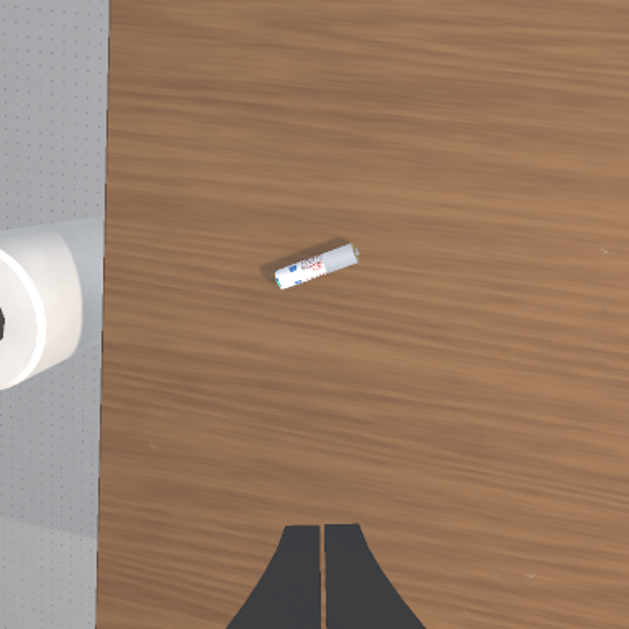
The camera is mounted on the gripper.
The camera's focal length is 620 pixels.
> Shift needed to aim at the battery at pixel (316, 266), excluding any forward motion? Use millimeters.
You'd go 0 millimeters to the left and 7 millimeters up.
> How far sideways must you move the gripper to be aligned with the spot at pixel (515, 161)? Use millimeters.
About 96 millimeters to the right.
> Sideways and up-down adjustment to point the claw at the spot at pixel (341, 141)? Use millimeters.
That's 12 millimeters to the right and 69 millimeters up.
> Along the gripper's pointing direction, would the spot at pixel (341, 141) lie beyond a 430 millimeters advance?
Nope
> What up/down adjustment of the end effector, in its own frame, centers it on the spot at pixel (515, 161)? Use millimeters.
Estimate: 59 millimeters up.
